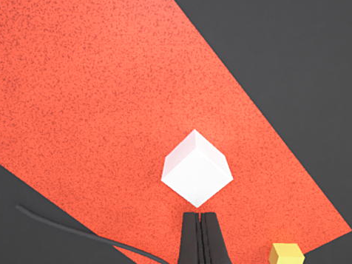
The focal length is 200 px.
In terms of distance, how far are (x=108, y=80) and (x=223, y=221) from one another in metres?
0.19

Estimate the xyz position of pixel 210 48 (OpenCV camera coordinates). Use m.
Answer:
(0.027, -0.066, 0.160)

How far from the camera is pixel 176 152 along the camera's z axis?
0.18 m

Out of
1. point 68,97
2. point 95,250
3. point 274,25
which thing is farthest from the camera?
point 95,250

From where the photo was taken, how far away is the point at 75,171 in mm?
209

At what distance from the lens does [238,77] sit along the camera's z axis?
0.547 feet

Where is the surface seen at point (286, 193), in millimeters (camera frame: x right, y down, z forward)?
(116, 65, 207)

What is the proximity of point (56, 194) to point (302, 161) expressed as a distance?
260mm

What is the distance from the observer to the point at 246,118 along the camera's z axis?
0.18 meters

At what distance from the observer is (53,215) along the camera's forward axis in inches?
9.20

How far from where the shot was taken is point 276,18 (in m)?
0.15

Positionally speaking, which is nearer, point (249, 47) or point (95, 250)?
point (249, 47)

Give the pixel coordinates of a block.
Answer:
(196, 169)

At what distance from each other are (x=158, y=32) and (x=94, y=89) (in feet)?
0.24

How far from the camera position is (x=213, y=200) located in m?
0.21

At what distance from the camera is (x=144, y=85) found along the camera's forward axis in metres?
0.17

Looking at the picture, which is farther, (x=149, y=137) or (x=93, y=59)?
(x=149, y=137)

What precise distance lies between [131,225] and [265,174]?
0.16 metres
